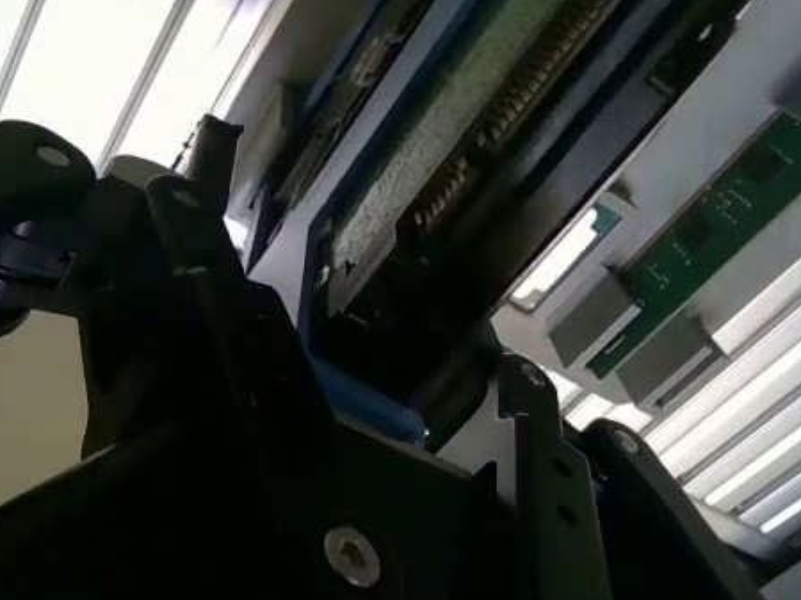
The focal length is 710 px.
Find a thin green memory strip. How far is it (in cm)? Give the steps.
Position in the image: (789, 152)
Opposite edges: (696, 198), (741, 246)
Size in the image = √((741 - 696)² + (246 - 198)²) = 66 px
Physical size ≈ 2.2 cm
Depth = focal length · physical size / size in the image = 710 · 2.2 / 66 = 23.7 cm
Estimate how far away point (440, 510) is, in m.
0.09
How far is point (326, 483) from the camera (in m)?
0.07
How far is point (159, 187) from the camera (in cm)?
11.6
